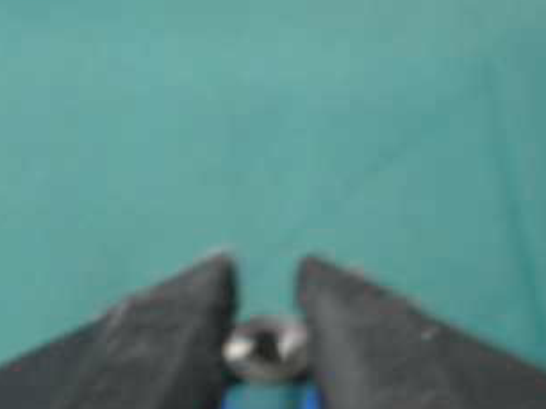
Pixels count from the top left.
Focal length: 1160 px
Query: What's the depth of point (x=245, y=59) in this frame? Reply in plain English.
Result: Point (x=245, y=59) is at a depth of 0.316 m.
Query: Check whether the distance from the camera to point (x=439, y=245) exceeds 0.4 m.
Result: No.
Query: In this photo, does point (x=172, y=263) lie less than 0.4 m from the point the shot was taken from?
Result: Yes.
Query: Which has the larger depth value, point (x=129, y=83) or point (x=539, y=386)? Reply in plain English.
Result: Comparing point (x=539, y=386) and point (x=129, y=83), the more distant object is point (x=129, y=83).
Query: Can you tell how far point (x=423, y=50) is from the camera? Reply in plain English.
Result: The camera sees point (x=423, y=50) at a depth of 0.326 m.
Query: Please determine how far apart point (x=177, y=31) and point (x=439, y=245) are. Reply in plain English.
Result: Point (x=177, y=31) and point (x=439, y=245) are 0.095 m apart.
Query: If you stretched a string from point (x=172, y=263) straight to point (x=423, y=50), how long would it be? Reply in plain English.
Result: Taking depth into account, point (x=172, y=263) and point (x=423, y=50) are 0.101 m apart.
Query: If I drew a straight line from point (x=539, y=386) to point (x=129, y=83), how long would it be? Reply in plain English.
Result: Point (x=539, y=386) and point (x=129, y=83) are 0.225 m apart.
